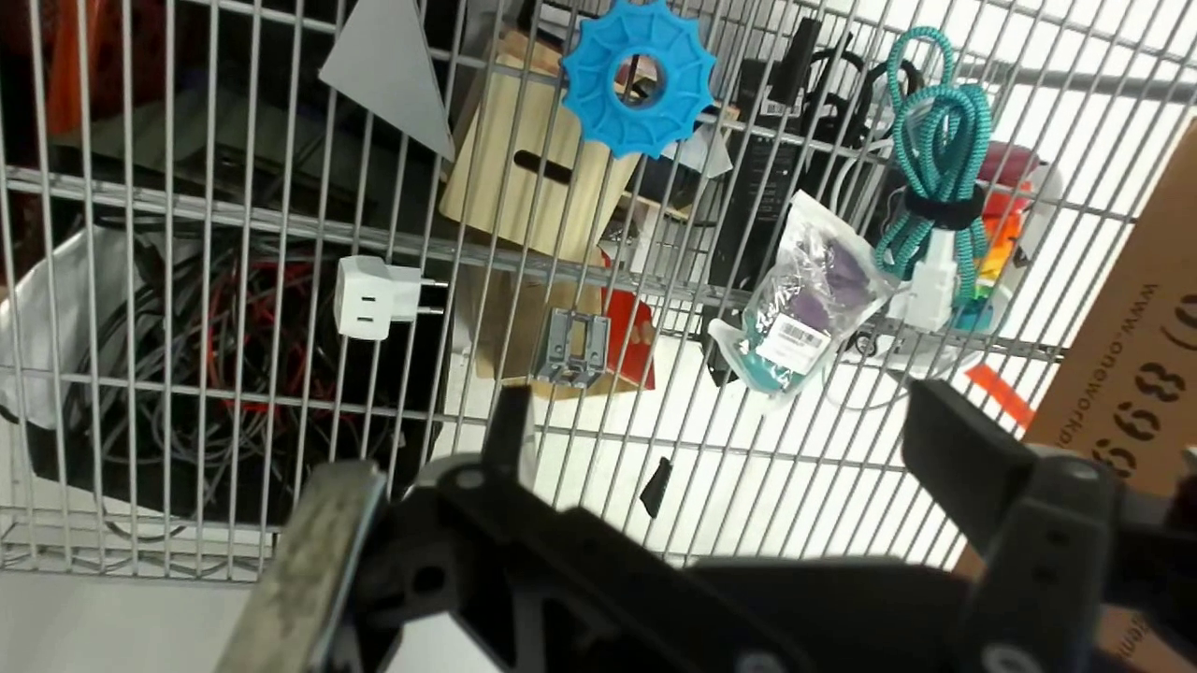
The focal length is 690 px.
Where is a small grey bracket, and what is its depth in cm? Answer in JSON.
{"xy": [572, 347], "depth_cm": 45.9}
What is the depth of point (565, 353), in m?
0.441
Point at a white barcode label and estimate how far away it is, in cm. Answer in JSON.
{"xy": [795, 343], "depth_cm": 46.5}
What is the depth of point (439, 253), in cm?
43.7
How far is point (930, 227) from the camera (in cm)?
43.8
